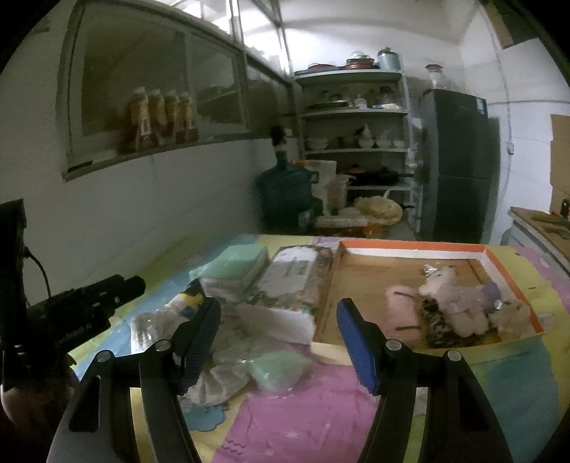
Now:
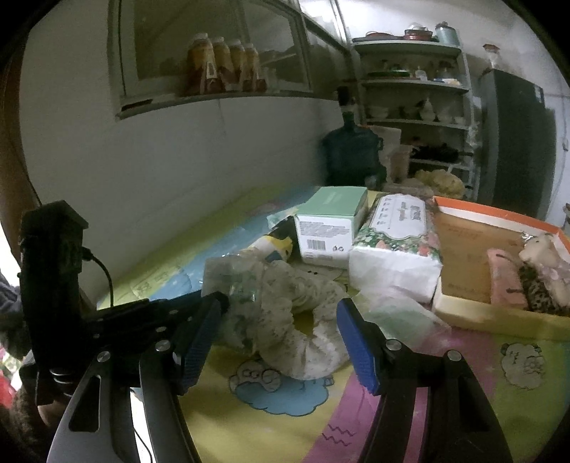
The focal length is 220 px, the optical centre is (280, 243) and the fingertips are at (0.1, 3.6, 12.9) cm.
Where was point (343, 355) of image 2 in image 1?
[230, 389]
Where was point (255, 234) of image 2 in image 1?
[180, 286]
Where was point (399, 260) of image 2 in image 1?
[273, 315]
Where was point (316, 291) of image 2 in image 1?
[215, 339]
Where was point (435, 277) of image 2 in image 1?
[308, 327]
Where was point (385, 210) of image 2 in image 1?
[275, 267]
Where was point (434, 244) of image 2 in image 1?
[308, 299]
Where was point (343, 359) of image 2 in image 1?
[231, 392]
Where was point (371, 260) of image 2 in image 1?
[252, 316]
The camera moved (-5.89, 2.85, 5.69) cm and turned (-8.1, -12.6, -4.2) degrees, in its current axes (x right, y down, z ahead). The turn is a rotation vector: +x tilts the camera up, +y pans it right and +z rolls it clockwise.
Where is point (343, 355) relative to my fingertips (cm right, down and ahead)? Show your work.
In image 1: (230, 389)
Lens distortion: too large to triangulate
Depth by eye ≈ 13.8 cm
Right of the camera ≈ 4.5 cm
Down from the camera ≈ 8.0 cm
Offset = (right, down, depth) - fingertips = (4.5, 8.0, 13.8) - (0.1, 3.6, 12.9) = (4.4, 4.4, 0.9) cm
Would closing now pinch that exact spot? no
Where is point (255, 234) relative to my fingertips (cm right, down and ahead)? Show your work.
In image 1: (180, 286)
Lens distortion: too large to triangulate
Depth by eye ≈ 34.7 cm
Right of the camera = (x - centre x) · depth / focal length = (255 - 280) · 34.7 / 220 = -3.9 cm
Down from the camera = (y - centre y) · depth / focal length = (234 - 243) · 34.7 / 220 = -1.4 cm
Offset = (right, down, depth) - fingertips = (-3.9, -1.4, 34.7) - (0.1, 3.6, 12.9) = (-4.0, -5.0, 21.8) cm
Would closing now pinch that exact spot? no
